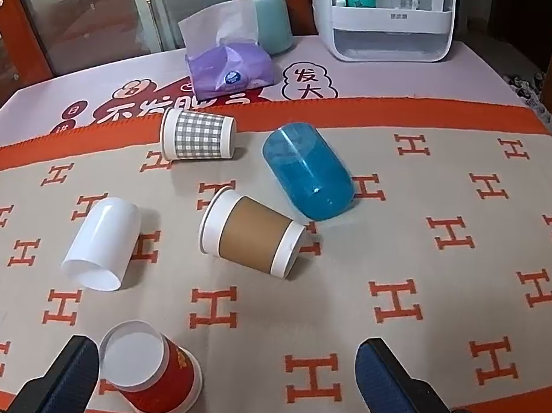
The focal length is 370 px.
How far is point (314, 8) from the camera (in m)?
0.620
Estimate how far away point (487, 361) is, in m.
0.273
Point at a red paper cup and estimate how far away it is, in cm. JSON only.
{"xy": [145, 365], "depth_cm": 25.5}
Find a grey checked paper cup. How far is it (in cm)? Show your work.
Position in the image: (188, 134)
Opposite edges: (160, 134), (234, 134)
Apparent size = 234 − 160 = 74 px
Real size ≈ 9.4 cm
Distance = focal length × real size / apparent size = 370 × 9.4 / 74 = 47.0 cm
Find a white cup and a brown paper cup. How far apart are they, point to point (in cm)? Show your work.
White cup: at (98, 256), depth ≈ 35.5 cm
Brown paper cup: at (242, 232), depth ≈ 33.6 cm
Difference in the image plane ≈ 14.4 cm
Depth difference = 35.5 − 33.6 = 1.9 cm
Total distance = √(difference in the image plane² + depth difference²) = √(14.4² + 1.9²) = 14.5 cm
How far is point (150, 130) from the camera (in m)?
0.567
